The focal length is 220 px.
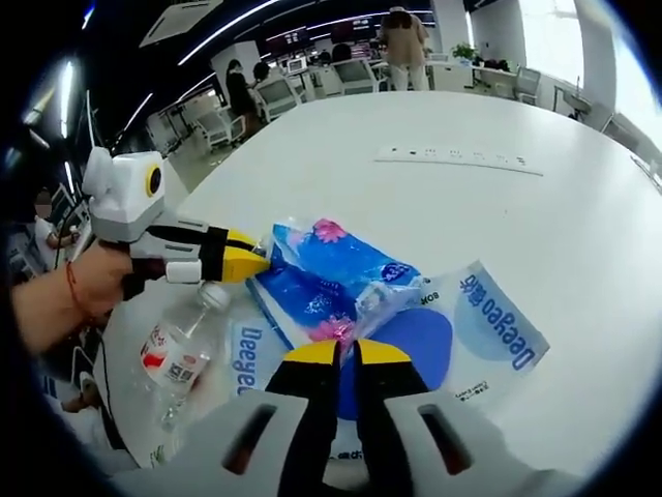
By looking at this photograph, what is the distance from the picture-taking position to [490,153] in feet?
0.948

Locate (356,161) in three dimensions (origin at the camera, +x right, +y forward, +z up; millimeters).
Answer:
(22, 341, 133)

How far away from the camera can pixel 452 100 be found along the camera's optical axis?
1.742 ft

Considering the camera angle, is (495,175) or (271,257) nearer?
(271,257)

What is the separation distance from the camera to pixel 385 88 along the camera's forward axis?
7.005 feet

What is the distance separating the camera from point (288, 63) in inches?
96.83

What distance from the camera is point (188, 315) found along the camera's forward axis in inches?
6.04

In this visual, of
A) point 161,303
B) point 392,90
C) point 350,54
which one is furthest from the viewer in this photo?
point 392,90

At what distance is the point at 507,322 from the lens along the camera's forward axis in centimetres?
10.7

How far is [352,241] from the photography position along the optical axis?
0.179 meters

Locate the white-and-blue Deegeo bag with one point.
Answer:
[486, 323]

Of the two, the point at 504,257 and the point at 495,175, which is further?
the point at 495,175

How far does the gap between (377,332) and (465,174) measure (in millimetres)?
251

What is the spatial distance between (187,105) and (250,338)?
6.223 m

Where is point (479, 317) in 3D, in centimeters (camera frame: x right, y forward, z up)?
(10.0, 12.9, -5.5)

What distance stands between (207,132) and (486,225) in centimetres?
336.0

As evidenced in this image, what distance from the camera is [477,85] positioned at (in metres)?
3.386

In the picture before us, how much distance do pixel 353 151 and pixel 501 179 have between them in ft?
0.832

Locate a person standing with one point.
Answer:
(401, 34)
